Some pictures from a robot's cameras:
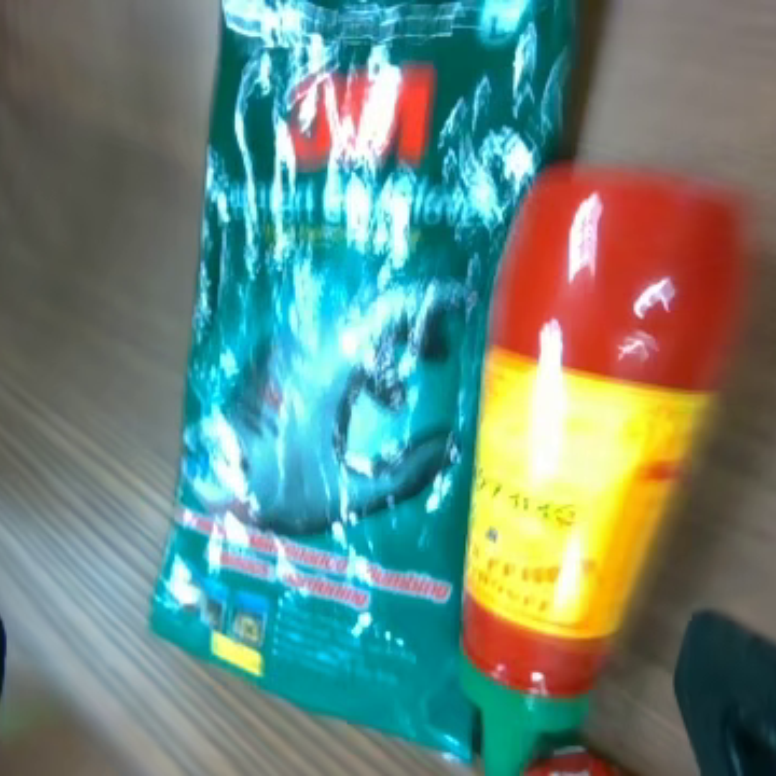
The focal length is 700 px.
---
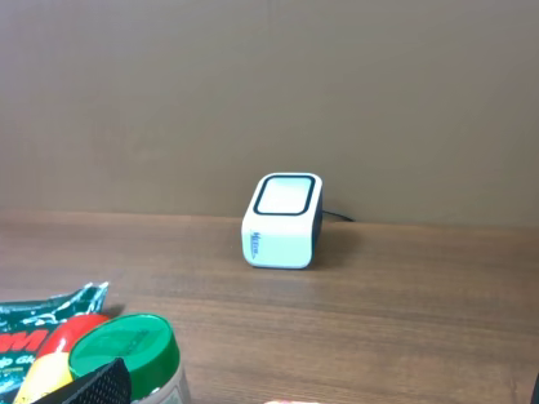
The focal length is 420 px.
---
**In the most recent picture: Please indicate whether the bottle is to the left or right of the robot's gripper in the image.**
left

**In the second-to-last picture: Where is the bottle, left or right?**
right

